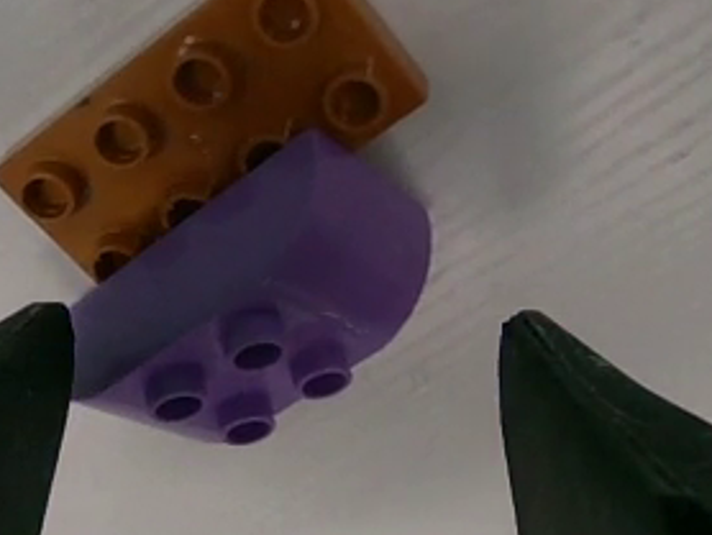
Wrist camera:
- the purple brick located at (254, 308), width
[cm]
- 3.4 cm
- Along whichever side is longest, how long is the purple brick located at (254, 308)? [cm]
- 5.5 cm
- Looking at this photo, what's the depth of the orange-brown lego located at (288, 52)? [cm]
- 14.6 cm
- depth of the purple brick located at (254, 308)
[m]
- 0.141 m
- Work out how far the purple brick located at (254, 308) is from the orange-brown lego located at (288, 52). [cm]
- 3.7 cm
